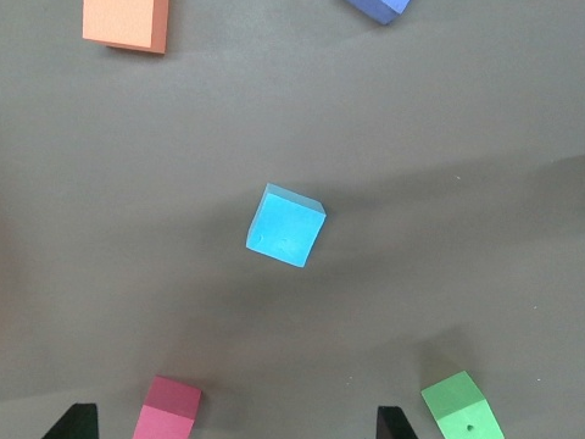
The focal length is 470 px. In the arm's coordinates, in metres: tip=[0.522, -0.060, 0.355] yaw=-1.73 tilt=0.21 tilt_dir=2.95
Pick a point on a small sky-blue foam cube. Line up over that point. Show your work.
Small sky-blue foam cube: pixel (288, 220)
Going straight down, the gripper lands at: (259, 210)
Error right in the picture ≈ 0.027 m
Error up in the picture ≈ -0.010 m
Picture right, in the arm's axes = (cos(yaw), sin(yaw)) = (cos(-1.73), sin(-1.73)) = (-0.159, -0.987)
Picture up, in the arm's axes = (-sin(yaw), cos(yaw)) = (0.987, -0.159)
Move = error right × picture right + error up × picture up = 0.027 × (-0.159, -0.987) + (-0.010) × (0.987, -0.159) = (-0.014, -0.025) m
Target = tip + move = (0.522, -0.060) + (-0.014, -0.025) = (0.508, -0.085) m
Length of the move = √((-0.014)² + (-0.025)²) = 0.029 m
Lined up to begin with (within 0.02 m)? 0.029 ≥ 0.02, so no
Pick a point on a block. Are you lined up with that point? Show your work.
Block: pixel (126, 1)
Going straight down, the gripper lands at: (259, 210)
Error right in the picture ≈ -0.110 m
Error up in the picture ≈ 0.186 m
Picture right, in the arm's axes = (cos(yaw), sin(yaw)) = (cos(-1.73), sin(-1.73)) = (-0.159, -0.987)
Picture up, in the arm's axes = (-sin(yaw), cos(yaw)) = (0.987, -0.159)
Move = error right × picture right + error up × picture up = -0.110 × (-0.159, -0.987) + 0.186 × (0.987, -0.159) = (0.201, 0.079) m
Target = tip + move = (0.522, -0.060) + (0.201, 0.079) = (0.723, 0.019) m
Length of the move = √(0.201² + 0.079²) = 0.216 m
Lined up (within 0.02 m)? 0.216 ≥ 0.02, so no
